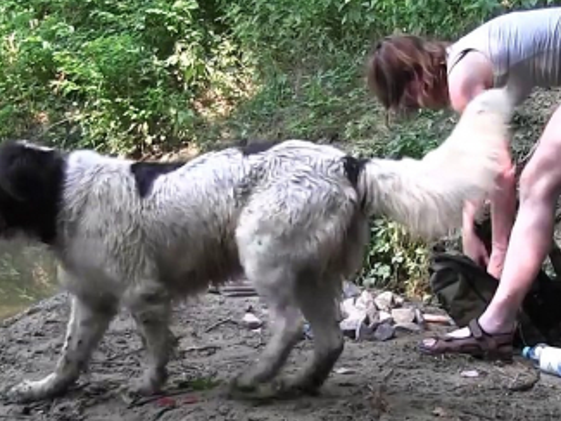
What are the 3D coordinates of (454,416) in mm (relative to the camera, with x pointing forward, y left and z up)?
(3454, -665, -786)

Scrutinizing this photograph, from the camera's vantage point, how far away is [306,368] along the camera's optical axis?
3861mm

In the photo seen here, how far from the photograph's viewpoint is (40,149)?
13.7ft

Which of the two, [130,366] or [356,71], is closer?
[130,366]

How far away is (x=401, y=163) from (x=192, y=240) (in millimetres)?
945

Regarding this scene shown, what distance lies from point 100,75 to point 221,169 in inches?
346

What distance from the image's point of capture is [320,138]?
9.51 m

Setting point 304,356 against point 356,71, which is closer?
point 304,356

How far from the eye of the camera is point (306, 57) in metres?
11.3

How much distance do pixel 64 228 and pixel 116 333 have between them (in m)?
1.32

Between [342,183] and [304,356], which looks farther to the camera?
[304,356]

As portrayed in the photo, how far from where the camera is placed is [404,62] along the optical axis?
4.03m

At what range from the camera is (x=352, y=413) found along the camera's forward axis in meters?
3.59

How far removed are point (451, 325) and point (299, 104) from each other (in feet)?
19.6

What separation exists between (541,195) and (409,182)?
681 mm

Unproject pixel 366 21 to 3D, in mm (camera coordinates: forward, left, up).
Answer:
(10832, -1035, 2265)

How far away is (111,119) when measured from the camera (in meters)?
12.3

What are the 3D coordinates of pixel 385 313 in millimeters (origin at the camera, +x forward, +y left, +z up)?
(5102, -592, -577)

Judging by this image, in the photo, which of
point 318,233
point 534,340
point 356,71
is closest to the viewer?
point 318,233

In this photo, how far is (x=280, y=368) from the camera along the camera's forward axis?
385 cm

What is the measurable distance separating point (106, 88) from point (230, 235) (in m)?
8.93

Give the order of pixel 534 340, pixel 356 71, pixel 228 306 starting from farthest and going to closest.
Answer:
1. pixel 356 71
2. pixel 228 306
3. pixel 534 340

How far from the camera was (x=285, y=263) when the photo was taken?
12.1 ft
